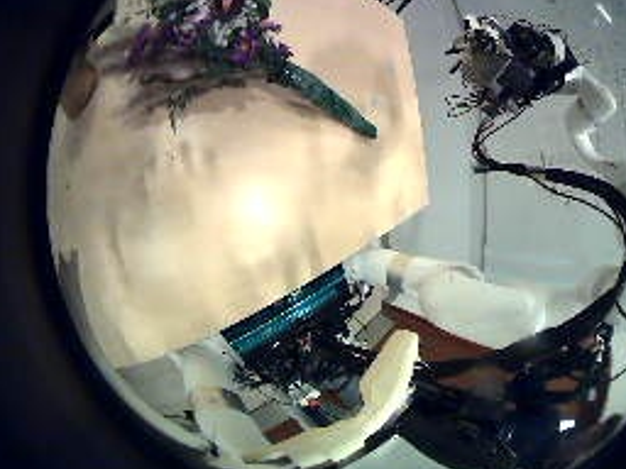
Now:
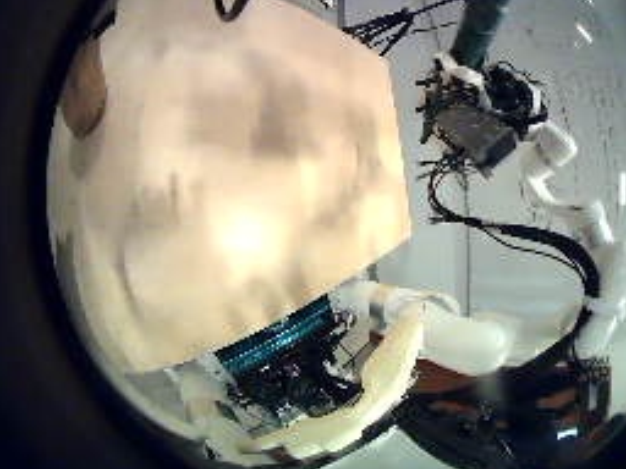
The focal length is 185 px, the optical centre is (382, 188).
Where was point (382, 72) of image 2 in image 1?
[400, 31]
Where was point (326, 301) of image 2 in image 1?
[340, 271]
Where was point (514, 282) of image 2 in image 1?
[531, 256]
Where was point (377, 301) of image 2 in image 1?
[396, 270]
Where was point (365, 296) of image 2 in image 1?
[382, 265]
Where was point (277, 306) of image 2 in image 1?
[291, 278]
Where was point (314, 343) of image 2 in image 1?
[330, 315]
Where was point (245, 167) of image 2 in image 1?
[251, 127]
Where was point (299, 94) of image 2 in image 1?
[309, 48]
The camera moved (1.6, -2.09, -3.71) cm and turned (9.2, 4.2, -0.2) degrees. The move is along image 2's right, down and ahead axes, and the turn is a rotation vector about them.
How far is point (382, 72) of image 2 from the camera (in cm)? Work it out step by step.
Match in image 1: (400, 31)
Lens distortion: too large to triangulate
Depth ≈ 68.6 cm
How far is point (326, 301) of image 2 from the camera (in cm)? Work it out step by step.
Match in image 1: (340, 271)
Lens distortion: too large to triangulate
Depth ≈ 44.5 cm
